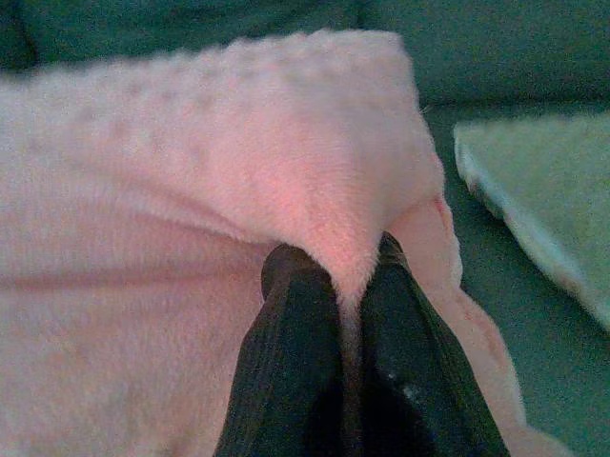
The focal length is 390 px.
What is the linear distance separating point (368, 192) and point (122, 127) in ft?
0.242

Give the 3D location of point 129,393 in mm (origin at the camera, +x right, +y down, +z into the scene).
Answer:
(-38, 37, 83)

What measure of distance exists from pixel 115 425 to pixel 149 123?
0.075 meters

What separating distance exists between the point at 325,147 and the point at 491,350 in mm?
80

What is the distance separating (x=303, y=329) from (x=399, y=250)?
0.084ft

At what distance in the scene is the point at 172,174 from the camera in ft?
0.325

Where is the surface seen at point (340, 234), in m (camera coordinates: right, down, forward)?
(0.006, 0.002, 0.070)

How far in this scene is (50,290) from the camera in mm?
95

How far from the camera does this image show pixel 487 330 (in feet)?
0.391

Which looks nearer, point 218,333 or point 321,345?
point 321,345

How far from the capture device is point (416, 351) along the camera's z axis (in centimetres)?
6.1

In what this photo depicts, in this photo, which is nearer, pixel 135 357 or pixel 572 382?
pixel 135 357

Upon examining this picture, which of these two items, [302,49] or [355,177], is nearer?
[355,177]

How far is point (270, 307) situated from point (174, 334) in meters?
0.037

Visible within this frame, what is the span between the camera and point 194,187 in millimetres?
97

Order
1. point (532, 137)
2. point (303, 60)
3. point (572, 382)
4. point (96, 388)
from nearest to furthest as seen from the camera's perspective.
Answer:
point (96, 388) < point (303, 60) < point (572, 382) < point (532, 137)

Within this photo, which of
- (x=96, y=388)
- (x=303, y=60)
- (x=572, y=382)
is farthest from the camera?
(x=572, y=382)

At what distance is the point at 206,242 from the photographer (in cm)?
10.0

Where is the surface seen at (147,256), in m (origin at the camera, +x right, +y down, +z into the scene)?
(-0.041, 0.008, 0.099)

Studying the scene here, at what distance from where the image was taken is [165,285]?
9.9 cm

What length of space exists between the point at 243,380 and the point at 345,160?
0.045 meters

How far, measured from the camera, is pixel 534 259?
10.46 inches

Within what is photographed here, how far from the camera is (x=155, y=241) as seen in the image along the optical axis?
0.328 ft
